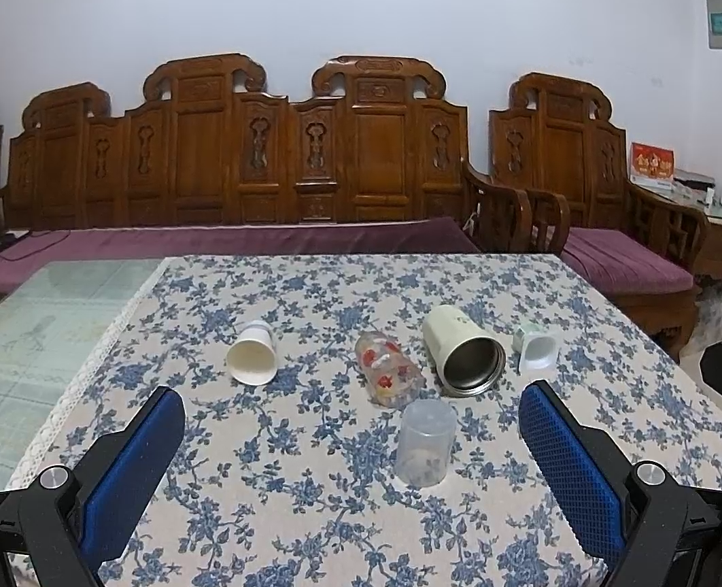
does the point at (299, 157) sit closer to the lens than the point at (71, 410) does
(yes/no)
No.
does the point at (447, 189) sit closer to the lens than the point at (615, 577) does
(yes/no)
No.
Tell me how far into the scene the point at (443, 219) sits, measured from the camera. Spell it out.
One hundred fifty-nine centimetres.
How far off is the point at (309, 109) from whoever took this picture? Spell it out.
One hundred fifty centimetres.
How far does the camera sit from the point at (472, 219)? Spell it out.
One hundred forty-eight centimetres.
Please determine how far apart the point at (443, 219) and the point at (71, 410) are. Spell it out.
One hundred forty-two centimetres.
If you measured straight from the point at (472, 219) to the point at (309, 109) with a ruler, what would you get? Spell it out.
Seventy-five centimetres.
